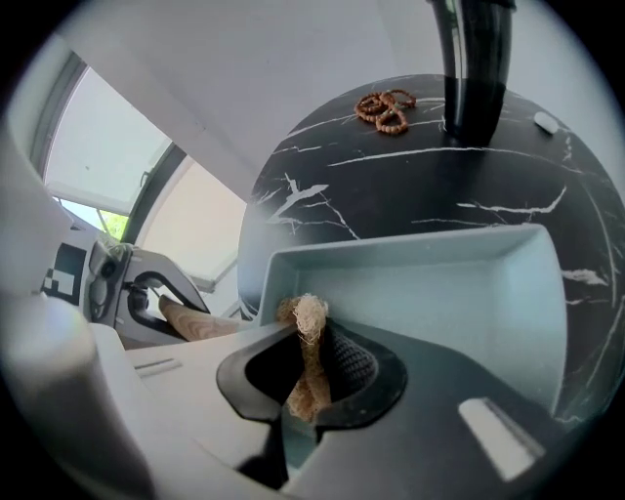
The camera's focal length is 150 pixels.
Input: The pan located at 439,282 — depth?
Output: 3.3 inches
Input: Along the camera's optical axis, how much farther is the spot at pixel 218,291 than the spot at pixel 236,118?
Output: 31.3 inches
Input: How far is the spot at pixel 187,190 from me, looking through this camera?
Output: 26.4 inches
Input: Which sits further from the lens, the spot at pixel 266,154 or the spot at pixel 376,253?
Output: the spot at pixel 266,154
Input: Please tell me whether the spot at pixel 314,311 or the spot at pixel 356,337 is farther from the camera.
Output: the spot at pixel 314,311
